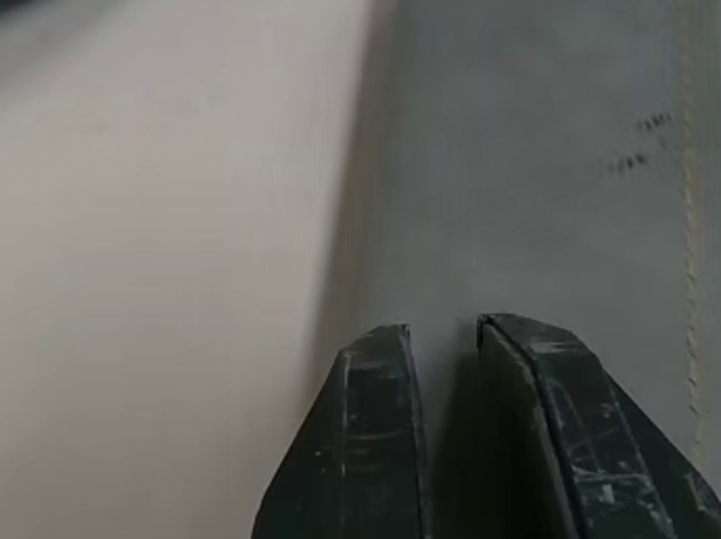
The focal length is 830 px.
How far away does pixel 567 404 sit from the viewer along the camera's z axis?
0.251 ft

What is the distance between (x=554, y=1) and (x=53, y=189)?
0.11 meters

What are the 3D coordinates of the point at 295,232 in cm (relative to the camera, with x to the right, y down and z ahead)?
(-1.2, -0.7, 15.3)

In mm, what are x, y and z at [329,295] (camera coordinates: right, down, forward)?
(-6, 5, 147)

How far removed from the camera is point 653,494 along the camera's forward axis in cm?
6.7

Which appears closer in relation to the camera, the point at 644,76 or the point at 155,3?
the point at 644,76

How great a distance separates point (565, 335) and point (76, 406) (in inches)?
3.80

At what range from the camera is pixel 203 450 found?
14.2 centimetres

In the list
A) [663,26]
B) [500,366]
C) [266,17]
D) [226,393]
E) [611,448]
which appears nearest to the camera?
[611,448]

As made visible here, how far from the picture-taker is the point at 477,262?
0.355ft

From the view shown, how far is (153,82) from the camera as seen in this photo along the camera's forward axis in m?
0.17

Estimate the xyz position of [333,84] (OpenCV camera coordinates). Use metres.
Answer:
(-0.005, -0.037, 0.163)

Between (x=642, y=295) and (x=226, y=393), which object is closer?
(x=642, y=295)

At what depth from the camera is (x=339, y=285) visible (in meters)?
0.15

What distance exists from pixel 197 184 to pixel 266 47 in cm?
3.3

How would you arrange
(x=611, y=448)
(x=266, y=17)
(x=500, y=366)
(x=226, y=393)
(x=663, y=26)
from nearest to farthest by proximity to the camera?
(x=611, y=448), (x=500, y=366), (x=663, y=26), (x=226, y=393), (x=266, y=17)

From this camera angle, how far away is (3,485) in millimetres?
149

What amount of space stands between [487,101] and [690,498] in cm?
6.6

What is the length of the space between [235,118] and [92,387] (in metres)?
0.06

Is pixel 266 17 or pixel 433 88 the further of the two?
pixel 266 17

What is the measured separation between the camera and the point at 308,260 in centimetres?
15.0

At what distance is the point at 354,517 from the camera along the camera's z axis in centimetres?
6.6
